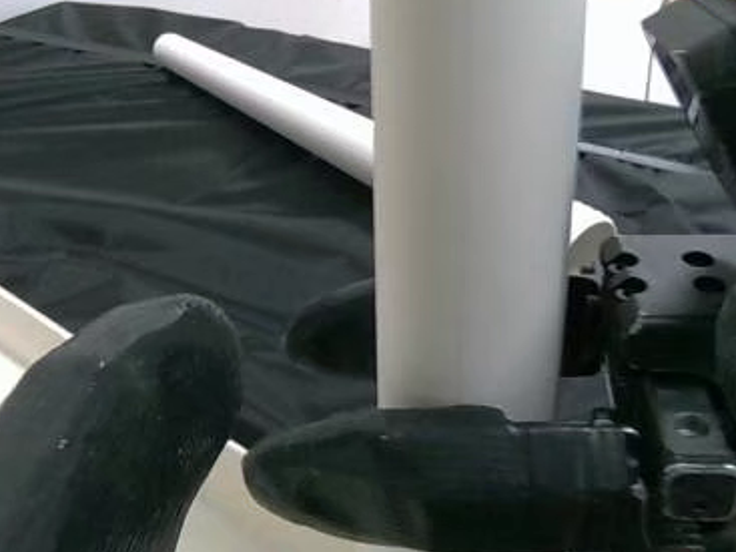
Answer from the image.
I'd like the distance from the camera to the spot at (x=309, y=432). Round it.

6 inches

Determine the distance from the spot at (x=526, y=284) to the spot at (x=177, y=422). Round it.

3 inches

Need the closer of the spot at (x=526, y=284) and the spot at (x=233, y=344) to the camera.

the spot at (x=233, y=344)

